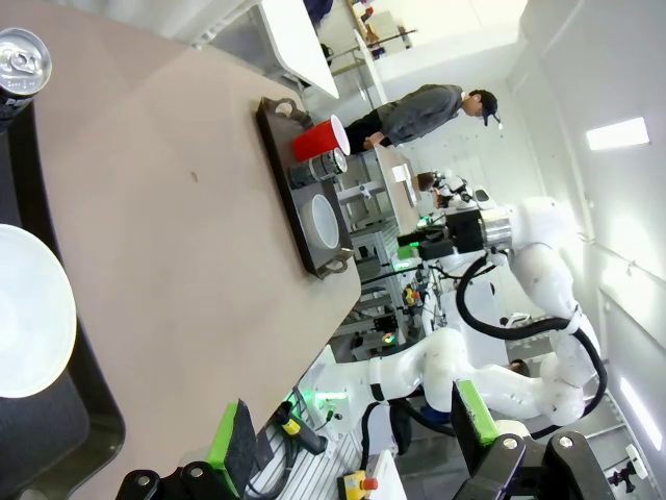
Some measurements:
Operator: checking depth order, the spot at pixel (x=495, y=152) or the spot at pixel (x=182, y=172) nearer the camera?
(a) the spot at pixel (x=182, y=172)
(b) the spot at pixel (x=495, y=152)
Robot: a
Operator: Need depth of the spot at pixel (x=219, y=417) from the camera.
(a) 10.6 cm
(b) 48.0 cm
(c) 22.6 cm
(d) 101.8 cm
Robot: b
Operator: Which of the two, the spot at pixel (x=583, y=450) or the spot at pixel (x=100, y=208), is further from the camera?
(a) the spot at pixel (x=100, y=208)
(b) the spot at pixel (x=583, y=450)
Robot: a
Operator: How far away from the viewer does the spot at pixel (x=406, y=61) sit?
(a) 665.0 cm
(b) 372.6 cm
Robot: b
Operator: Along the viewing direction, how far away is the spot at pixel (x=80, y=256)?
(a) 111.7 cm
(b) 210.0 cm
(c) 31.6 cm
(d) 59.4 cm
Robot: c
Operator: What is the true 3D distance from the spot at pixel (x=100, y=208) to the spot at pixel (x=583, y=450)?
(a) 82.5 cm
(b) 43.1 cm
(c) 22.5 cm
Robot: b
